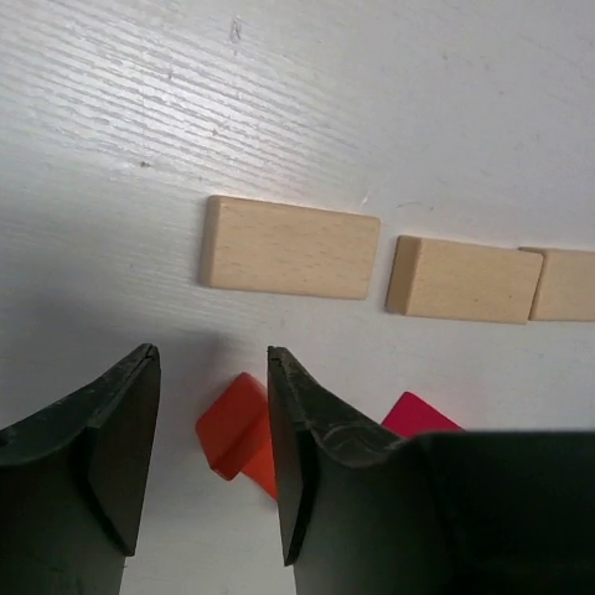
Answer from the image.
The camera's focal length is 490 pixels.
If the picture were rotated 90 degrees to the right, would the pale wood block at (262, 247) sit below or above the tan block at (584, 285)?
above

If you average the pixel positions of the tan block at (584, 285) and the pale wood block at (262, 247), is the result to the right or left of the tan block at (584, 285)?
left

